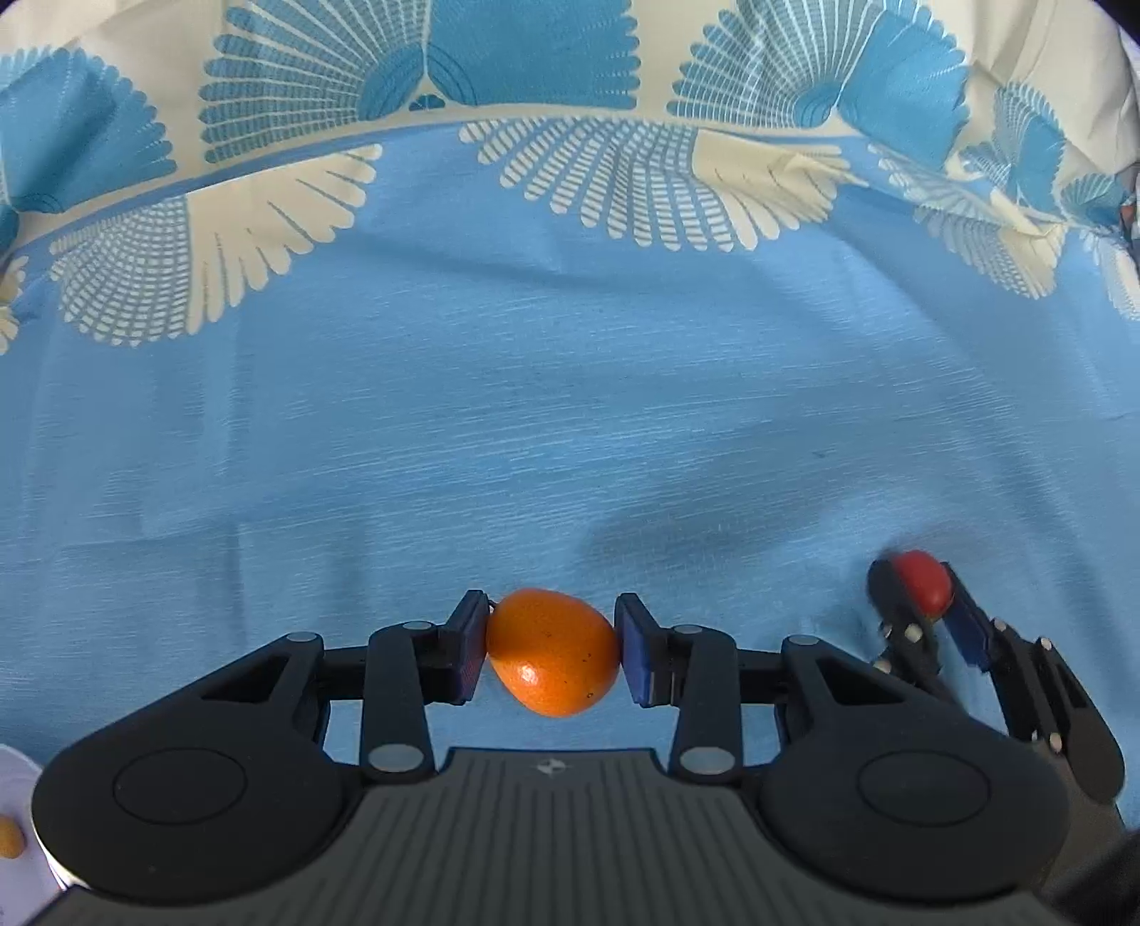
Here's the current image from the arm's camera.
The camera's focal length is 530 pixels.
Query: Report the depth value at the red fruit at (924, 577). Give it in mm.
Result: ~173 mm.
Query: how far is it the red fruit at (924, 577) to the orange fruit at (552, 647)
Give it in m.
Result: ~0.158 m.
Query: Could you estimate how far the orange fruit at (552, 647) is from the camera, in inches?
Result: ~4.9 in.
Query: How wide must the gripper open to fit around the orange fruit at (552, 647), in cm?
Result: ~3.6 cm.
